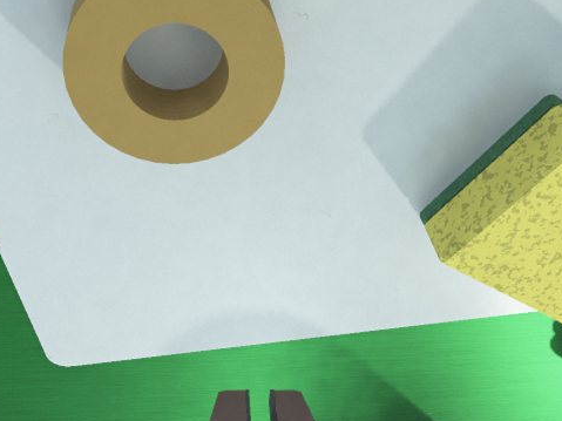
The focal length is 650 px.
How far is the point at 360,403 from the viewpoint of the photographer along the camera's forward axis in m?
0.363

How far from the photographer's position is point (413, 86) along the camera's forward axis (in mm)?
233

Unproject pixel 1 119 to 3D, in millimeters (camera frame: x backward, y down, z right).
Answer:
(-215, -31, -95)

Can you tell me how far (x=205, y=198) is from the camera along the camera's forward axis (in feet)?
0.823

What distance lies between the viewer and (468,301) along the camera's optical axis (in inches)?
12.39

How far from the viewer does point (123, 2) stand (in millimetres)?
178

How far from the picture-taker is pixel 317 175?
252mm

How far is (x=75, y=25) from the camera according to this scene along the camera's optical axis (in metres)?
0.179

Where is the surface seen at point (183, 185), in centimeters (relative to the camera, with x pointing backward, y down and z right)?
(-24.5, -0.9, -3.7)

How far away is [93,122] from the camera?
0.200 meters

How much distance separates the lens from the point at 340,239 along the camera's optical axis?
0.276m

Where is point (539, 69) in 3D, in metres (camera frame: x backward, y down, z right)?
(-0.236, -0.048, 0.088)
